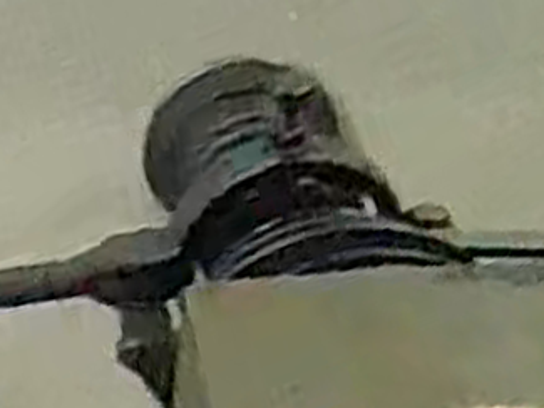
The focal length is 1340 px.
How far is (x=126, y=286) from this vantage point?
0.636m

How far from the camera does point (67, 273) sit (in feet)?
2.045

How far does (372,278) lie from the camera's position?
0.504 m

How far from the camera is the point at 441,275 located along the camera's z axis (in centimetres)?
51.5

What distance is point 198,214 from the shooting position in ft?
2.053

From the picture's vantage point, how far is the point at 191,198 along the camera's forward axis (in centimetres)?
62.8

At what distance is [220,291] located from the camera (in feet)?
1.621

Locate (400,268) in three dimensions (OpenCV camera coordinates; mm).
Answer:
(48, 24, 515)

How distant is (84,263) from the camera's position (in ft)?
2.039

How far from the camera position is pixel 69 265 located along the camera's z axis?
2.038ft
